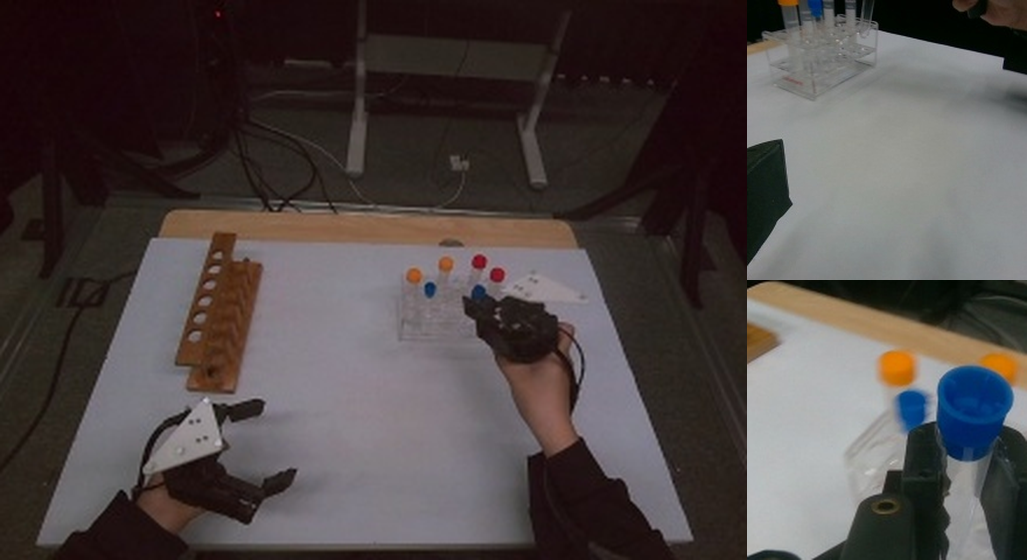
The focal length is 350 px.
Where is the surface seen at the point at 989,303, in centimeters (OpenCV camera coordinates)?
(56.4, -64.0, 186.2)

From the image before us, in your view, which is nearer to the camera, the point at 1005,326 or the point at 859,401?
the point at 859,401

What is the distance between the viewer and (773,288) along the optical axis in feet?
2.022

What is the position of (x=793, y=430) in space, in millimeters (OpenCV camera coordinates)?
(-84, 10, 330)

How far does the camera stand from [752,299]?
0.587 meters

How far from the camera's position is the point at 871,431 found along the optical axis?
0.717 feet

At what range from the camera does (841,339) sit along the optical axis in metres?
0.443

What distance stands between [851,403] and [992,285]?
6.232ft

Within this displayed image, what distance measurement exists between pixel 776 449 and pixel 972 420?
275 mm

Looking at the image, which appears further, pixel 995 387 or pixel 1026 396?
pixel 1026 396

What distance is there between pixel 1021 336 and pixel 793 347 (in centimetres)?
141.5

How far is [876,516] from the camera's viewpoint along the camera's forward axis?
0.219 feet

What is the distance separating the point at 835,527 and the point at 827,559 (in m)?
0.195

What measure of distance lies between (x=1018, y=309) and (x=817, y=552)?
1.846 meters

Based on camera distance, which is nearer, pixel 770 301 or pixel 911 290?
pixel 770 301

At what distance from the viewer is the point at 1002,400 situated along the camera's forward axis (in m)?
0.067

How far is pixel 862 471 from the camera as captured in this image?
0.205m

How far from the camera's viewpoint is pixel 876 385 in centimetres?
37.1

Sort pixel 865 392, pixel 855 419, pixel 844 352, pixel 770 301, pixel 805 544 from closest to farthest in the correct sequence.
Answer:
pixel 805 544
pixel 855 419
pixel 865 392
pixel 844 352
pixel 770 301

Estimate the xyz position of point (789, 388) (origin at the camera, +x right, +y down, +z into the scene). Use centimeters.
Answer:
(-10.0, -3.2, 37.6)

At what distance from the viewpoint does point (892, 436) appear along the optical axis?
0.216 m

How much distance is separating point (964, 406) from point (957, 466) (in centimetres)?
1.8

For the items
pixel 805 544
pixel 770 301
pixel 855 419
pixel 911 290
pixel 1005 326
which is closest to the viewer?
pixel 805 544
